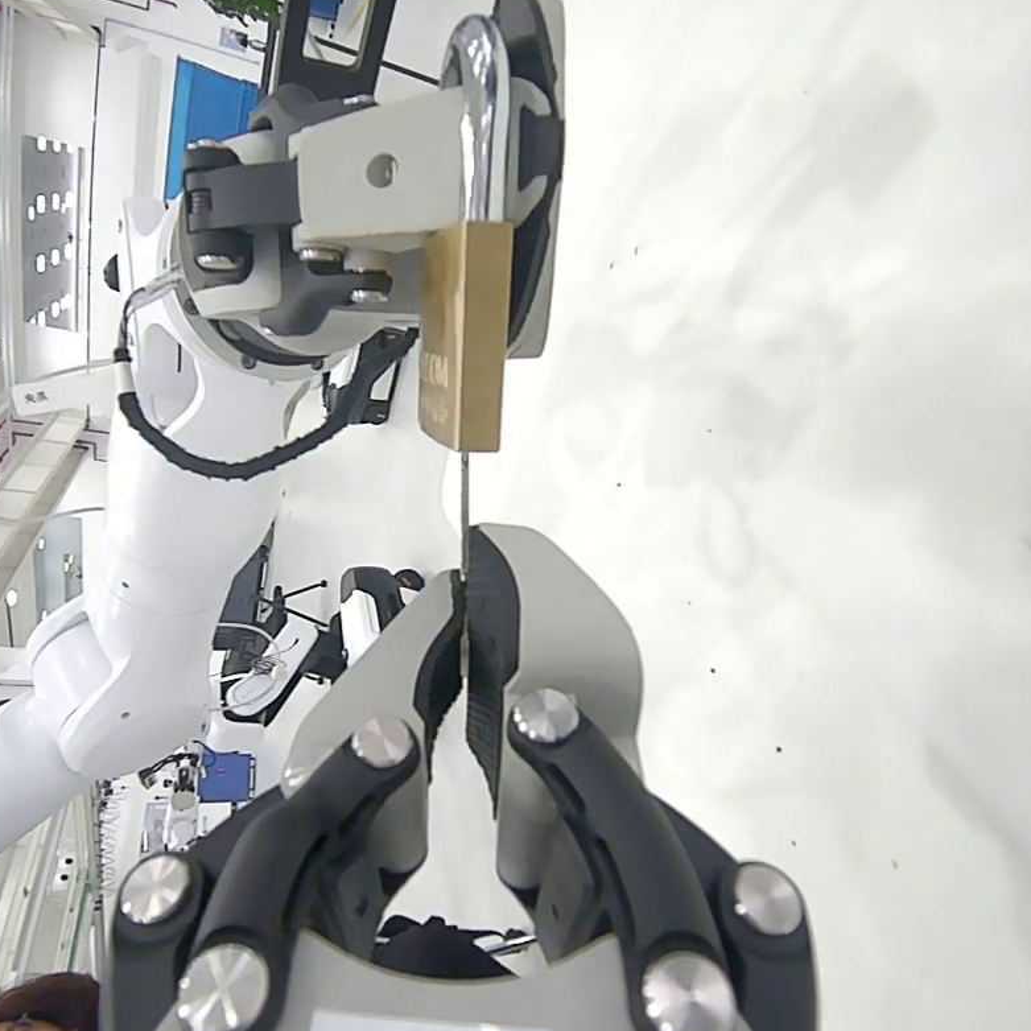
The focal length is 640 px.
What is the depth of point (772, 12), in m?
0.253
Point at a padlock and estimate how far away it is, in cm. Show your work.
Pixel: (460, 343)
Edge pixels: (459, 449), (468, 225)
Span in the image = √((468 − 459)² + (449 − 225)²) = 224 px
Real span ≈ 3.2 cm
Depth = focal length × real span ÷ span in the image = 640 × 3.2 ÷ 224 = 9.1 cm
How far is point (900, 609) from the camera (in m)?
0.192
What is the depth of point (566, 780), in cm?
7.9
